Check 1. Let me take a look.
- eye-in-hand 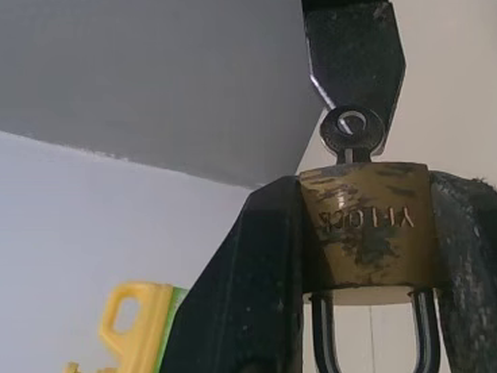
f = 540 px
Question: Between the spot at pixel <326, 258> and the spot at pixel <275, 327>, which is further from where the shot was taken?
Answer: the spot at pixel <326, 258>

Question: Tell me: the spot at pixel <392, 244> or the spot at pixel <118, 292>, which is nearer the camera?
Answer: the spot at pixel <392, 244>

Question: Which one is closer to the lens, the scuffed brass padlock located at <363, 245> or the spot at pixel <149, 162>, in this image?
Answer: the scuffed brass padlock located at <363, 245>

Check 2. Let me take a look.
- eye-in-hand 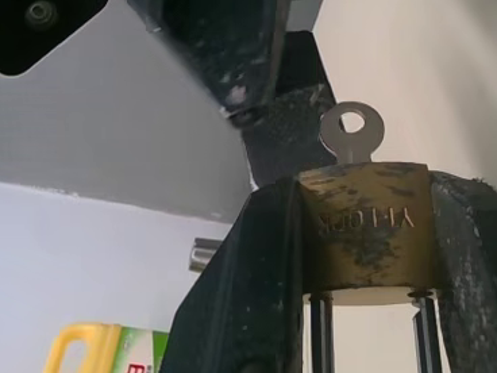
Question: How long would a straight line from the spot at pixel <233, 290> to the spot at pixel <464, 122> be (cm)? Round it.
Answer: 18 cm

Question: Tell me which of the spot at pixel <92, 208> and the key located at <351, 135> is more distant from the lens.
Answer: the spot at pixel <92, 208>

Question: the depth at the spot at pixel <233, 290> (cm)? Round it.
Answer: 7 cm

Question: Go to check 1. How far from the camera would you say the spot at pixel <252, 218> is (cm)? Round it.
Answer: 8 cm

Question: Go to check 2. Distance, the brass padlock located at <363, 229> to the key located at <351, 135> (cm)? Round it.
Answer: 2 cm

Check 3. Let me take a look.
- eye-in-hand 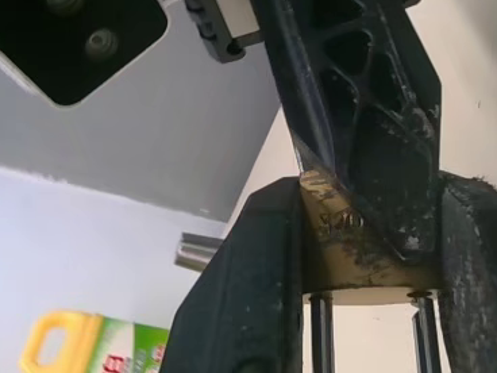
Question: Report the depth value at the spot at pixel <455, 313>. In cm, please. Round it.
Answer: 8 cm

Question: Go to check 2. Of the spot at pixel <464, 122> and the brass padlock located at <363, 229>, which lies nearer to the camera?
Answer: the brass padlock located at <363, 229>

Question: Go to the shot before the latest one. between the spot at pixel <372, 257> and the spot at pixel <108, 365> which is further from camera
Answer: the spot at pixel <108, 365>

